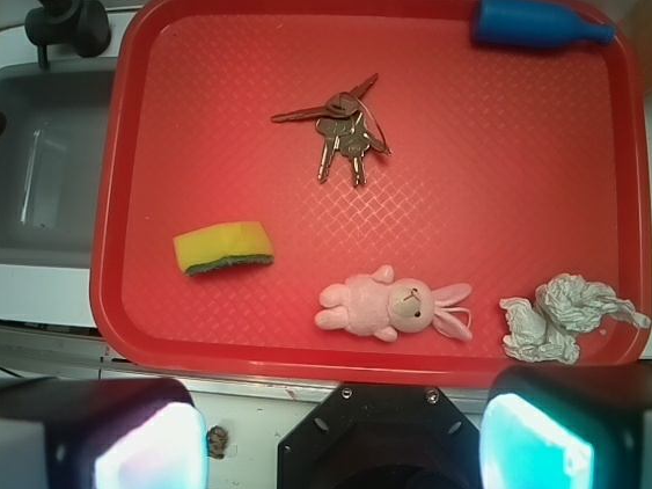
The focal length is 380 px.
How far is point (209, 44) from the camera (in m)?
0.309
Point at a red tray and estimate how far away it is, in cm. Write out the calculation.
Position in the image: (141, 121)
Endpoints: (103, 171), (647, 195)
Span in pixels = sqrt((647 - 103)**2 + (195 - 171)**2) = 545 px
True span ~ 41.3 cm
Distance from the camera = focal length * true span / span in pixels = 380 * 41.3 / 545 = 28.8 cm
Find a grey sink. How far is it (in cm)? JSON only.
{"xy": [35, 176], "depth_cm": 31.6}
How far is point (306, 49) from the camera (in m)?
0.303
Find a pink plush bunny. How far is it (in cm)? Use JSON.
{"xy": [388, 306], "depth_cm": 26.3}
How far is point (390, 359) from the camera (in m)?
0.270
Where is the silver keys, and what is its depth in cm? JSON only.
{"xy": [345, 132], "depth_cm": 28.6}
